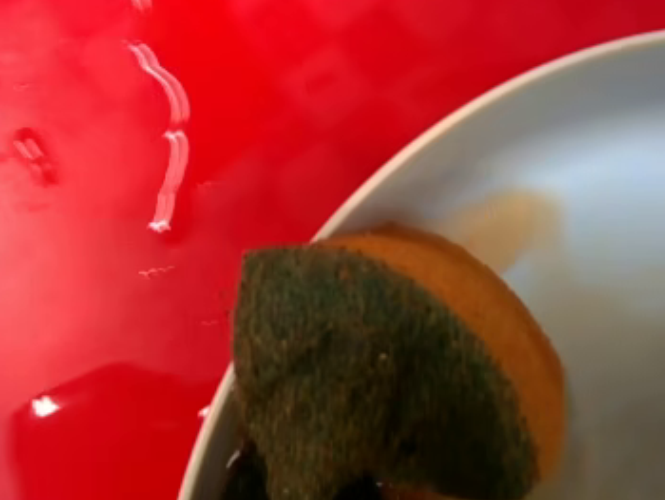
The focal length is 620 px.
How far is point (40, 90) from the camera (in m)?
0.10
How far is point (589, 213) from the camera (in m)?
0.11
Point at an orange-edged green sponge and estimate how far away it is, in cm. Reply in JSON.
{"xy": [401, 379], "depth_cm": 8.4}
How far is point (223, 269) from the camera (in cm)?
10.6
